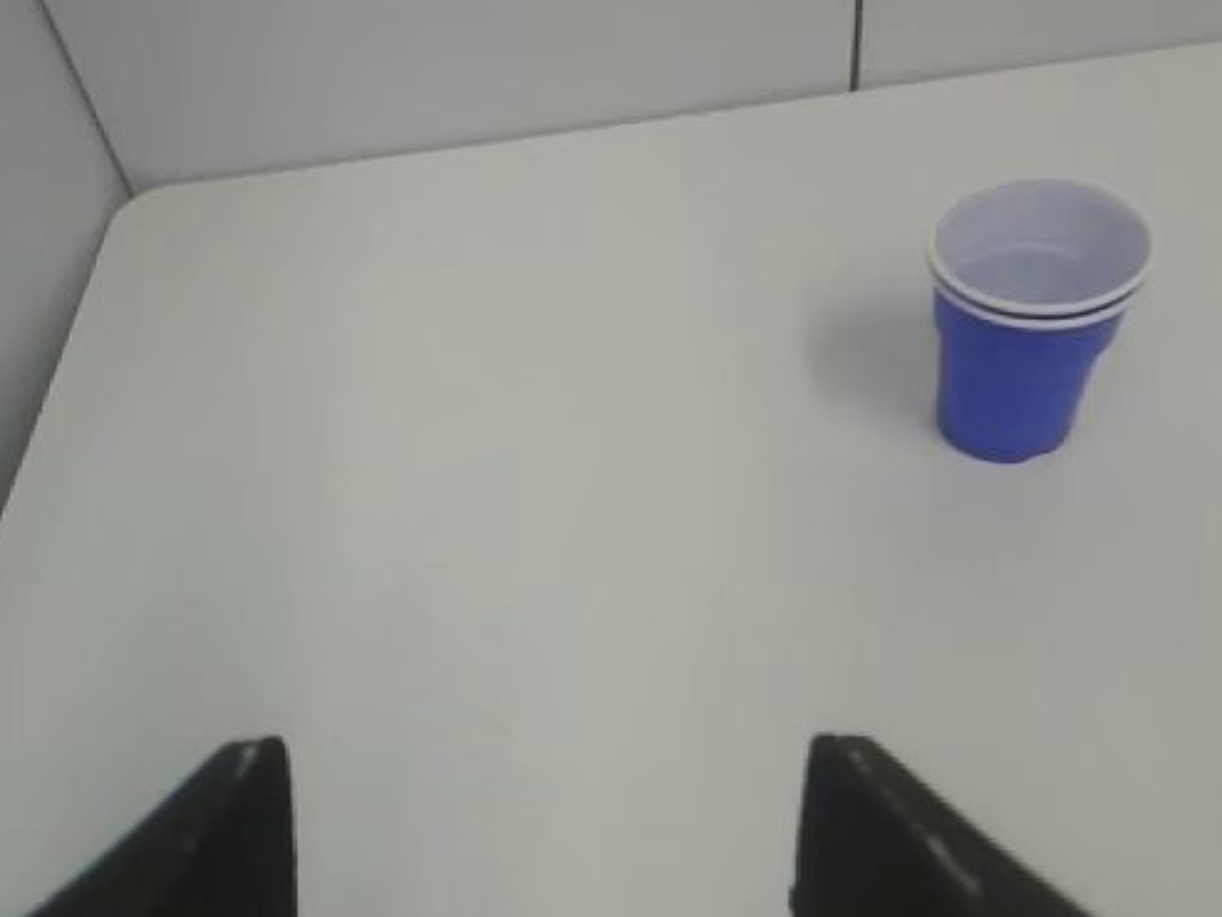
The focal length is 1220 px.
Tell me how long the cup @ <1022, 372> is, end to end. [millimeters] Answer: The longest visible dimension of the cup @ <1022, 372> is 104 millimeters.
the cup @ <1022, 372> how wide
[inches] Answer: From the image, the width of the cup @ <1022, 372> is estimated at 2.6 inches.
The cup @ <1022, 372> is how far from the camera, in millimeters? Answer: The camera is separated from the cup @ <1022, 372> by 431 millimeters.
